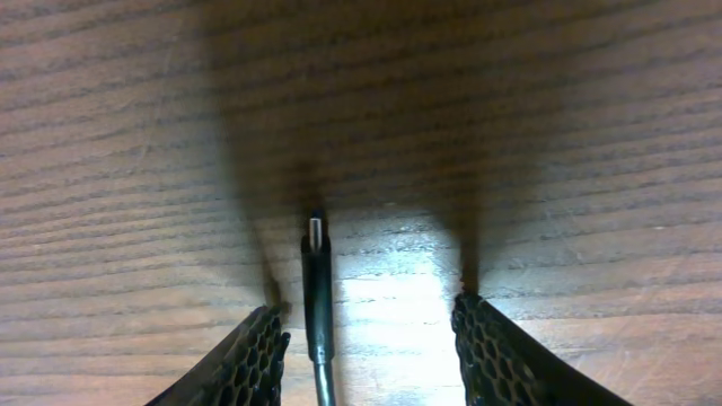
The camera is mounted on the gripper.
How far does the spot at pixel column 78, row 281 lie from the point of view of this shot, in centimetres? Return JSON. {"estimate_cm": 9.7}
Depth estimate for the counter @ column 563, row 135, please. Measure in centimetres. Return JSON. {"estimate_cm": 6.9}
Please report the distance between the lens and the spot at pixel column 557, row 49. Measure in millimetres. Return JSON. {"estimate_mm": 62}
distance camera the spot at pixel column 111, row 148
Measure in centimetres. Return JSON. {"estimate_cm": 7.7}
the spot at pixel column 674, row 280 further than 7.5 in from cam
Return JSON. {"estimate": false}
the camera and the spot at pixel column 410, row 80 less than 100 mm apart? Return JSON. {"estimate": true}
